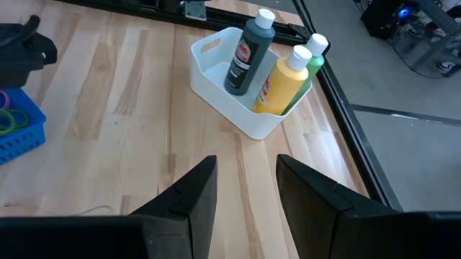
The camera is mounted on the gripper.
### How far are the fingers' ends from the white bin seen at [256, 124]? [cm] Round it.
27

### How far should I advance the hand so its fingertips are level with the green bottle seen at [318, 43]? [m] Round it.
0.27

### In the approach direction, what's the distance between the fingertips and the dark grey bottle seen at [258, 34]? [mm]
289

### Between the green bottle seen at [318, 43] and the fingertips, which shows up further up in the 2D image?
the green bottle seen at [318, 43]

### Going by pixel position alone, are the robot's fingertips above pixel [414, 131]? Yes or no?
no

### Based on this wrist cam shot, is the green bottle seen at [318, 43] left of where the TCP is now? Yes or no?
no

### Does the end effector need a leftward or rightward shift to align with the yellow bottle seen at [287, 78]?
right

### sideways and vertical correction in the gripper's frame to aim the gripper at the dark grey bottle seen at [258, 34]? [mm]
33 to the right, 65 up

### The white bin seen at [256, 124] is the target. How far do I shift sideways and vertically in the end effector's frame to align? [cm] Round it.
3 to the right, 7 down

